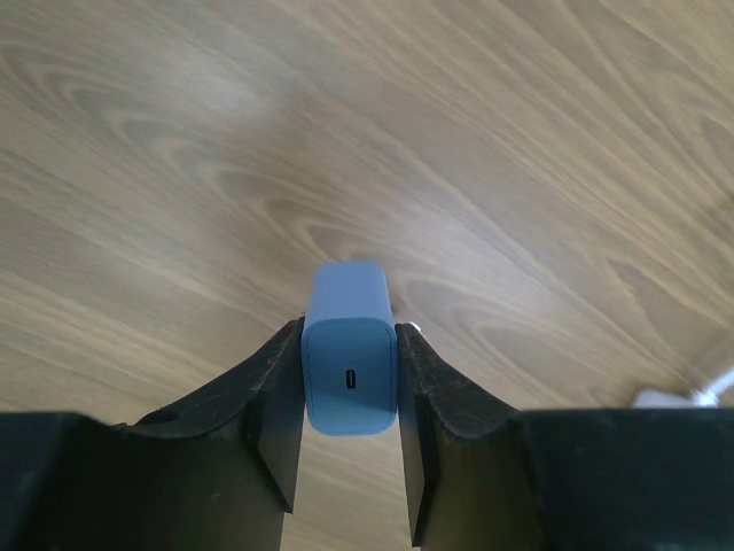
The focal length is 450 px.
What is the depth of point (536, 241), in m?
0.257
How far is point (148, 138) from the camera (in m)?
0.203
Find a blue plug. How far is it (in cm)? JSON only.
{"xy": [348, 339], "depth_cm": 12.3}
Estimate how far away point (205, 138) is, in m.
0.207
